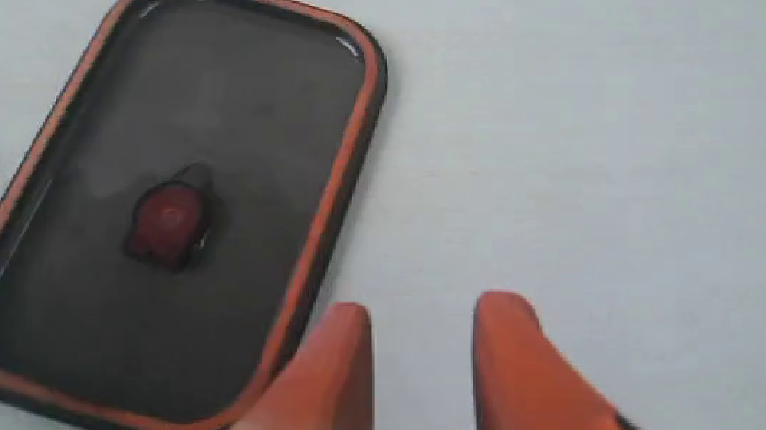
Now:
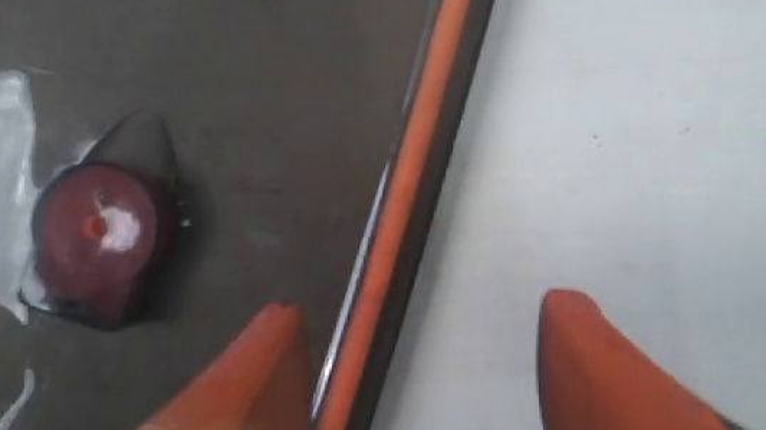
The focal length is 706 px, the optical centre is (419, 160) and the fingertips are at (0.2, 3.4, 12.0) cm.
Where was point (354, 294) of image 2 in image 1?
[298, 260]
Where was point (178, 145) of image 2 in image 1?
[214, 180]
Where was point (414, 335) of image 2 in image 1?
[330, 288]
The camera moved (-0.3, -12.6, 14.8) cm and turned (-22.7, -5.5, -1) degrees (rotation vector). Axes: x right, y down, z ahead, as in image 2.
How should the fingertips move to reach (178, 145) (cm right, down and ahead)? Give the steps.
In image 1: (214, 180)
Lens distortion: small
With the camera's turn undone = (214, 180) rotated by (22.7, 5.5, 1) degrees = (277, -113)
Parallax in y = -113 − 145 = -258 px
Pixels from centre = -113 − 160 = -273 px
Depth = (focal length × move down − pixels from centre × move ahead) / parallax = (706 × (-12.6) − (-273) × 14.8) / (-258) = (-8895.6 − (-4040.4)) / (-258) = -4855.2 / (-258) = 18.8 cm
Right of the camera = (x − centre x) × depth / focal length = (178 − 419) × 18.8 / 706 = -6.4 cm
Down from the camera = (y − centre y) × depth / focal length = (145 − 160) × 18.8 / 706 = -0.4 cm
From the fingertips = (right, down, depth) − fingertips = (-6.4, -0.4, 18.8) − (0.2, 3.4, 12.0) = (-6.6, -3.8, 6.8) cm
If I closed now, would that point be between the fingertips? no
